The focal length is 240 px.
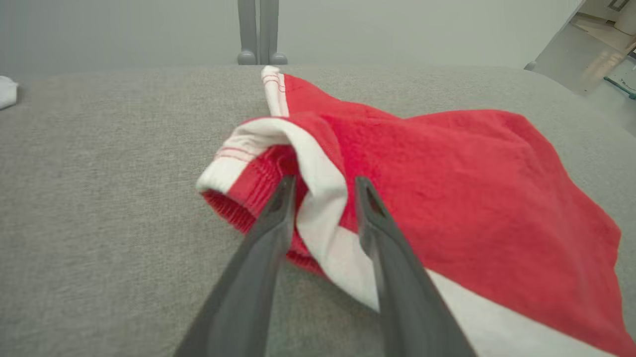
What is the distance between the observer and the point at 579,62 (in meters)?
1.992

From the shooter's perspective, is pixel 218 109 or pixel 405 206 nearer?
pixel 405 206

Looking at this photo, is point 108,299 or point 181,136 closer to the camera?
point 108,299

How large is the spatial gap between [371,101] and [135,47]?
0.495 meters

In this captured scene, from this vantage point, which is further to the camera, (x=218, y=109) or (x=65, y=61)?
(x=65, y=61)

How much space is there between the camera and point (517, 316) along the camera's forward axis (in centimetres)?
9.8

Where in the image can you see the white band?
[318, 198]

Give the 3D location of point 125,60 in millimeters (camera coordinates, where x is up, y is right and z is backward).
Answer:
(220, -385, -469)

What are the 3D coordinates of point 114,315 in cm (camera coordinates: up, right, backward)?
(-6.4, -9.0, -10.2)

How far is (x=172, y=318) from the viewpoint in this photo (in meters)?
0.105

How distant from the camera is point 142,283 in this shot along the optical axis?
111 millimetres

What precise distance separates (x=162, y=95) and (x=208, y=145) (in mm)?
79

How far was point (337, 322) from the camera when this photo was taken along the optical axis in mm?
115

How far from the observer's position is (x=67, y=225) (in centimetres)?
12.1

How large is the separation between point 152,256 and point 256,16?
20.35 inches

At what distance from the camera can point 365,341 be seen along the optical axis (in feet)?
0.369

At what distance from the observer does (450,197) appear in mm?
110

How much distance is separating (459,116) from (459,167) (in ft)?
0.160
